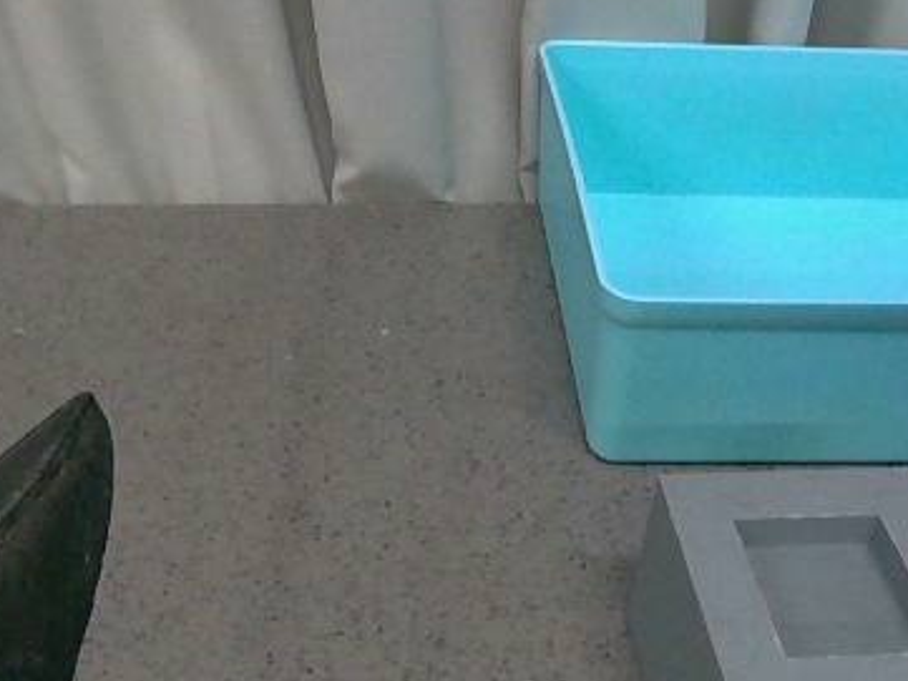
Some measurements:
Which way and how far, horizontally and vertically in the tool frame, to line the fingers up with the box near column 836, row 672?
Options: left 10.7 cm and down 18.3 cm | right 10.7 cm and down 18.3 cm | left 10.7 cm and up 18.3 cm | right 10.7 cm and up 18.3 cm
right 10.7 cm and down 18.3 cm
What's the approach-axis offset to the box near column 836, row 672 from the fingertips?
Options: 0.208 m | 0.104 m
0.104 m
